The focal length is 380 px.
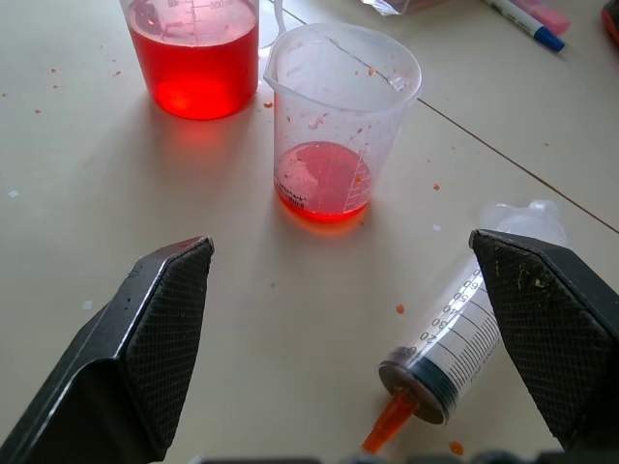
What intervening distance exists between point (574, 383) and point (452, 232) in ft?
0.634

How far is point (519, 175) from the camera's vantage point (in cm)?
28.8

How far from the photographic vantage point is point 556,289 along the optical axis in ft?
0.225

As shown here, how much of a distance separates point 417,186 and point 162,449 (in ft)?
0.788

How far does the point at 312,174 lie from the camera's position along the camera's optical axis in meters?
0.214

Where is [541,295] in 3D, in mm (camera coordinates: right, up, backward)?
(45, -12, -73)

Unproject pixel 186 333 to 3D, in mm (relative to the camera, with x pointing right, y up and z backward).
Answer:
(-24, -21, -78)

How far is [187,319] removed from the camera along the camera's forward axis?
79 millimetres

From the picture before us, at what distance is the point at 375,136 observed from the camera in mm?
198

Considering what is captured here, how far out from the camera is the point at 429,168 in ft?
0.928

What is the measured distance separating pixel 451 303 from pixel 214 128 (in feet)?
0.673

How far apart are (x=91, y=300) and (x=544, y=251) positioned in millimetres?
206

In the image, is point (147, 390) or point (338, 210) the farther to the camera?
point (338, 210)

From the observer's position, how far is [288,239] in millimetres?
236

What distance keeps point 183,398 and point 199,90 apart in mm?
237

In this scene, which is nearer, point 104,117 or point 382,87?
point 382,87

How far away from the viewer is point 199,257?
91 millimetres

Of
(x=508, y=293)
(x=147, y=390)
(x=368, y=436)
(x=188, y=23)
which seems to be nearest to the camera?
(x=147, y=390)

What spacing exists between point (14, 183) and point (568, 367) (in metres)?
0.291

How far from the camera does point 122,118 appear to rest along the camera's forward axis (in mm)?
283

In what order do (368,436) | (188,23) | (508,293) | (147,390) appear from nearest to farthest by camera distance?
(147,390) < (508,293) < (368,436) < (188,23)

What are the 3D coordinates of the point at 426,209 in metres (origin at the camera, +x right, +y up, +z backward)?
(0.082, 0.016, -0.259)
